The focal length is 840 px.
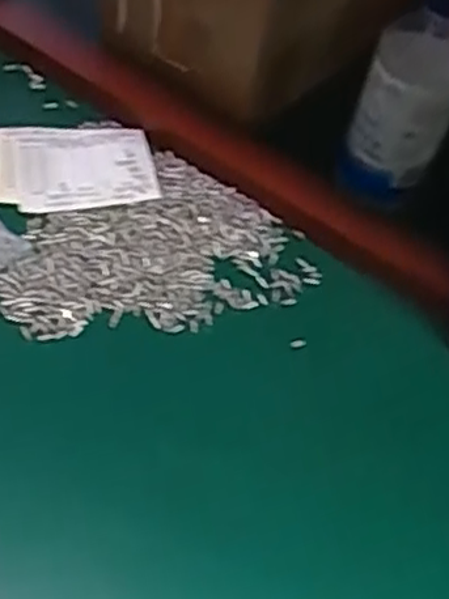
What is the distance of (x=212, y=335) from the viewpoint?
23.81 inches

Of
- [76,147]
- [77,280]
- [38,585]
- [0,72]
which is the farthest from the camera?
[0,72]

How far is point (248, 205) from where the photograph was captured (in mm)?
678

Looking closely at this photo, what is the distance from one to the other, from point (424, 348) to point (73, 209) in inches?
11.04

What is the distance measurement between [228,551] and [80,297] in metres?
0.210

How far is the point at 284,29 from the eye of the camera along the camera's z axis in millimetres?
699

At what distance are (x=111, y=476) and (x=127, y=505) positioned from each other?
0.91 inches

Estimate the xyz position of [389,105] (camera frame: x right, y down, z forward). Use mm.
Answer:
(114, -135, 622)

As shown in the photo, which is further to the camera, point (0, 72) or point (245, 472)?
point (0, 72)

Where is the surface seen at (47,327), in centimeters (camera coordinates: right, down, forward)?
(-12.4, 1.9, 58.4)

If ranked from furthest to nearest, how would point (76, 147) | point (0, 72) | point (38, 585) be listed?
point (0, 72)
point (76, 147)
point (38, 585)

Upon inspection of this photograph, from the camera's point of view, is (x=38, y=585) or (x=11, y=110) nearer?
(x=38, y=585)

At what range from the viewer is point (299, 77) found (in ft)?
2.499

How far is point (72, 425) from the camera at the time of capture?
1.903ft

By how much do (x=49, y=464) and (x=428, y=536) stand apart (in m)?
0.278

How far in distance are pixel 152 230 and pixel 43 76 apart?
7.67 inches

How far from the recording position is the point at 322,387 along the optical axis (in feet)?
1.956

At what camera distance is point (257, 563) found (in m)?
0.585

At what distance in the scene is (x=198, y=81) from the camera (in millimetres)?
750

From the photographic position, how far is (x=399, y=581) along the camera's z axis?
608 millimetres

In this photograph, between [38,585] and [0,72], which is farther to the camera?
[0,72]

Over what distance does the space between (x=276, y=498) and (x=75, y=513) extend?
0.466 ft

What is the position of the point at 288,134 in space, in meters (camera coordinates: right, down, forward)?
(0.059, -0.154, 0.820)
